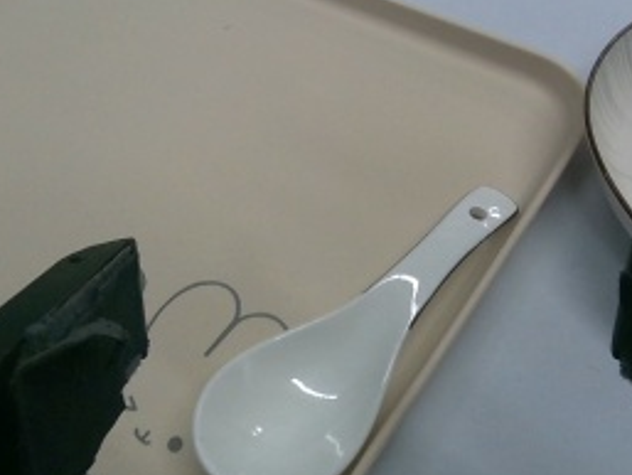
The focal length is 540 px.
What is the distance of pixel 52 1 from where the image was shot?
30.1cm

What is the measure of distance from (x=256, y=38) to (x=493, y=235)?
6.16 inches

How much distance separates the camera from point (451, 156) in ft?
0.70

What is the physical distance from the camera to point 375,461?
154 mm

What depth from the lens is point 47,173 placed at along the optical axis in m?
0.23

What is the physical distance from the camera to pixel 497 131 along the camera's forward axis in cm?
22.0

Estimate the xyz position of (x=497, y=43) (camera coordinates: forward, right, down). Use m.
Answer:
(0.237, 0.082, -0.088)

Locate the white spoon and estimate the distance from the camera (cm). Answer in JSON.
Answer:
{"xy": [330, 380], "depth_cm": 16.0}

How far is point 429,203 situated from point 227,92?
10.8cm

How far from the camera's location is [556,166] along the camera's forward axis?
19.2cm

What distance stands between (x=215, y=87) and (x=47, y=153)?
7.8 cm

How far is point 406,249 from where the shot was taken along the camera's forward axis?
19.2 cm

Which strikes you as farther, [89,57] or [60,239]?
[89,57]

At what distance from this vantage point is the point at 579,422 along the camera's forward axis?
0.512ft

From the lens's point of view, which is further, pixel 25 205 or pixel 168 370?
pixel 25 205

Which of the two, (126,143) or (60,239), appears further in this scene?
(126,143)

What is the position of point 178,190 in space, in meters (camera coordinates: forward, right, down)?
(0.217, -0.055, -0.019)

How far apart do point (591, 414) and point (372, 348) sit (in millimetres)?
68
